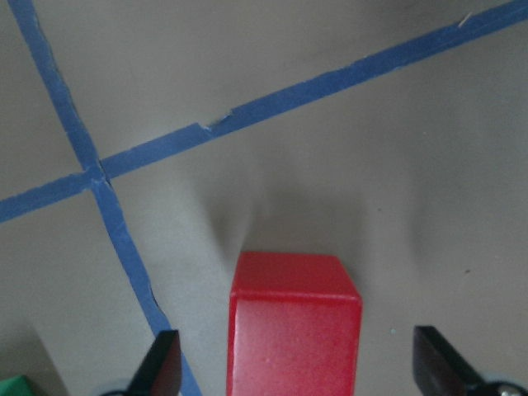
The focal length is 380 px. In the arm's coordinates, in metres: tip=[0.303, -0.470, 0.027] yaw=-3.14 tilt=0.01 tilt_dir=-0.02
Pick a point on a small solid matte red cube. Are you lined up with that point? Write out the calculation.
Small solid matte red cube: pixel (295, 303)
Where the gripper would land: (293, 336)
Error right in the picture ≈ 0.000 m
Error up in the picture ≈ 0.021 m
Picture right, in the arm's axes = (cos(yaw), sin(yaw)) = (cos(-3.14), sin(-3.14)) = (-1.000, -0.002)
Picture up, in the arm's axes = (-sin(yaw), cos(yaw)) = (0.002, -1.000)
Move = error right × picture right + error up × picture up = 0.000 × (-1.000, -0.002) + 0.021 × (0.002, -1.000) = (0.000, -0.021) m
Target = tip + move = (0.303, -0.470) + (0.000, -0.021) = (0.303, -0.491) m
Distance to move = √(0.000² + (-0.021)²) = 0.021 m
Lined up (within 0.02 m)? 0.021 ≥ 0.02, so no
